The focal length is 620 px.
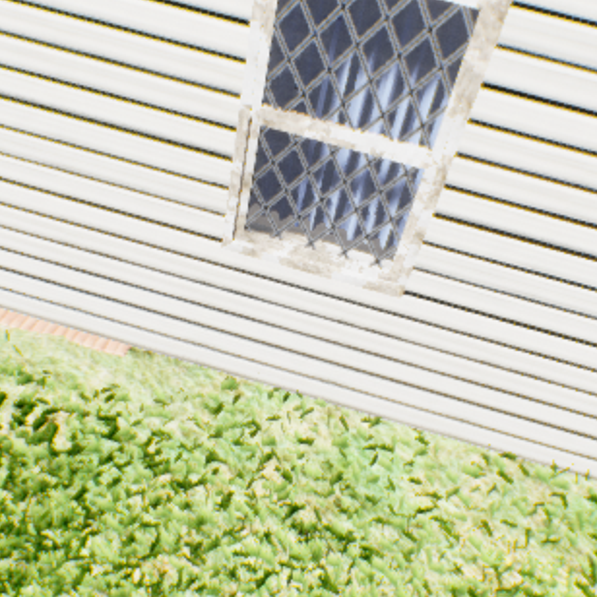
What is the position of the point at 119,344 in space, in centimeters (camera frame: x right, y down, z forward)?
(-118, 30, 410)

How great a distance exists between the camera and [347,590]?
9.99 ft

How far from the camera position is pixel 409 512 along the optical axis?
138 inches

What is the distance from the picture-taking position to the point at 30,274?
3916 millimetres

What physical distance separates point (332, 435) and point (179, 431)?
929 millimetres

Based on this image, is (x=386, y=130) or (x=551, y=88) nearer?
(x=551, y=88)

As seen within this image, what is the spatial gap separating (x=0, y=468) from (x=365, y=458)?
1993mm

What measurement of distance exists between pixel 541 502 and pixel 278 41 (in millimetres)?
2992

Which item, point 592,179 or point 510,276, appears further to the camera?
point 510,276

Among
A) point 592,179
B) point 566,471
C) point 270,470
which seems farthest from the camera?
point 566,471

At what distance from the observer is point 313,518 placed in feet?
11.0

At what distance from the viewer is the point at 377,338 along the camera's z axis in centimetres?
363

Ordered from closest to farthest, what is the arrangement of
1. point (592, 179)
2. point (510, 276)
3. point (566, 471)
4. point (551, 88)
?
1. point (551, 88)
2. point (592, 179)
3. point (510, 276)
4. point (566, 471)

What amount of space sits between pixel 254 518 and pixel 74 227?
193cm

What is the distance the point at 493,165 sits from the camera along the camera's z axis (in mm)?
2865

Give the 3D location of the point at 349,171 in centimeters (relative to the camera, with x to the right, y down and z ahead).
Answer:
(29, -70, 341)

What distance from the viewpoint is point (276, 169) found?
3.50m

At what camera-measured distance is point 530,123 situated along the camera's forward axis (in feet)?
8.91

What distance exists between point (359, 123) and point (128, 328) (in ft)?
6.45

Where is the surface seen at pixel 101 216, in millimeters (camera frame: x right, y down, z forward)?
(-1112, -471, 3523)

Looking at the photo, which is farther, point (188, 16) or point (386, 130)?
point (386, 130)

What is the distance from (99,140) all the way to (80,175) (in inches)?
10.5

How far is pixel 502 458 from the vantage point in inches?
151
